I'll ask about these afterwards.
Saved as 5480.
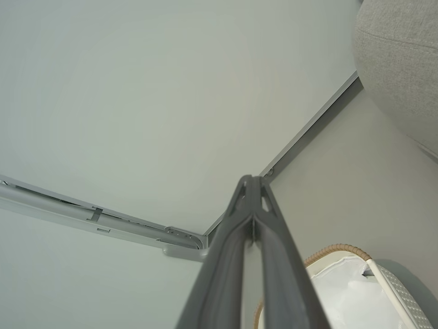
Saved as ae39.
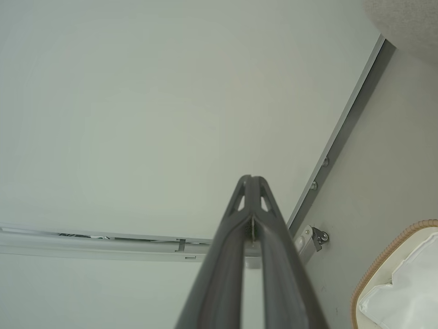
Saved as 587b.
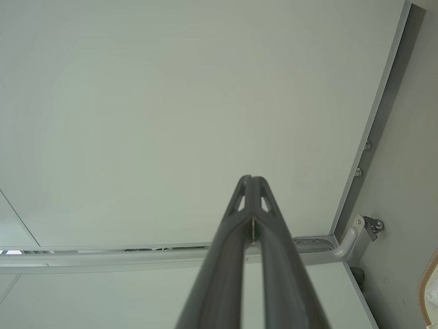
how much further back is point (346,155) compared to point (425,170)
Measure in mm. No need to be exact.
185
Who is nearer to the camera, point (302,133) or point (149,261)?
point (302,133)
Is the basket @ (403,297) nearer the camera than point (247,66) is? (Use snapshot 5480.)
Yes.
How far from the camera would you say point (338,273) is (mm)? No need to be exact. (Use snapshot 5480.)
388
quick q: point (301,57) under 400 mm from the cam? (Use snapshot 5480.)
No.
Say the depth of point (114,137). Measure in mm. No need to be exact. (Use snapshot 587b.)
650
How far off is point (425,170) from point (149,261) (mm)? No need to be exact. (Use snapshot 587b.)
864
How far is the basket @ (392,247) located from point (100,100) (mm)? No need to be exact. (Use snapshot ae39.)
700
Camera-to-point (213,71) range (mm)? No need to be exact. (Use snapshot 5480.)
563
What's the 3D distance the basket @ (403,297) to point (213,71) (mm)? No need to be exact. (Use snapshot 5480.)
566
